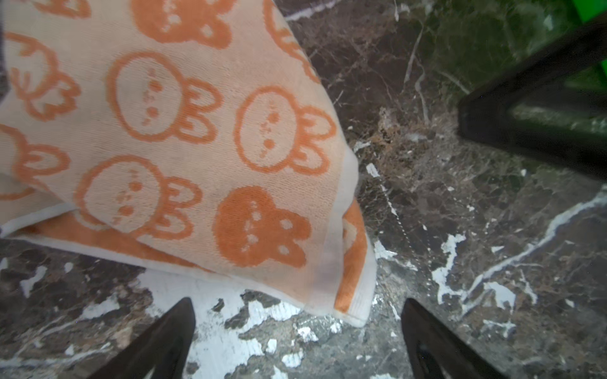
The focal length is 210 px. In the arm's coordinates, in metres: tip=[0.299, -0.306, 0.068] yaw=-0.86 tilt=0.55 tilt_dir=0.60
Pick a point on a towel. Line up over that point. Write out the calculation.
Towel: at (178, 161)
Going straight down, the gripper lands at: (288, 280)
Error right in the picture ≈ -0.069 m
Error up in the picture ≈ 0.071 m
Picture right, in the arm's axes = (cos(yaw), sin(yaw)) = (cos(-0.86), sin(-0.86)) = (0.652, -0.758)
Picture up, in the arm's axes = (-sin(yaw), cos(yaw)) = (0.758, 0.652)
Move = error right × picture right + error up × picture up = -0.069 × (0.652, -0.758) + 0.071 × (0.758, 0.652) = (0.009, 0.099) m
Target = tip + move = (0.299, -0.306) + (0.009, 0.099) = (0.308, -0.207) m
Length of the move = √(0.009² + 0.099²) = 0.099 m
Lined up before the move (within 0.02 m)? 0.099 ≥ 0.02, so no
